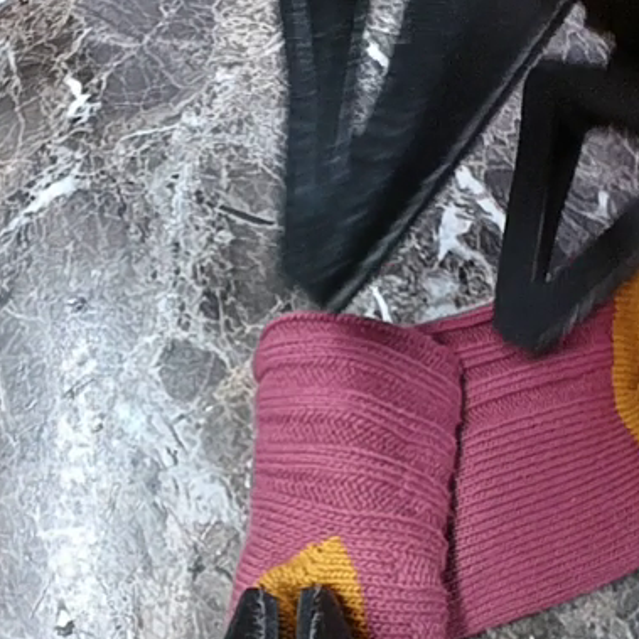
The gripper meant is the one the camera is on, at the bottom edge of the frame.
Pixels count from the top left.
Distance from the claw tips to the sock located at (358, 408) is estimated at 4.0 centimetres.
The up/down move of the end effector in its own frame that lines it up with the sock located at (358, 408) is 2.7 centimetres up.
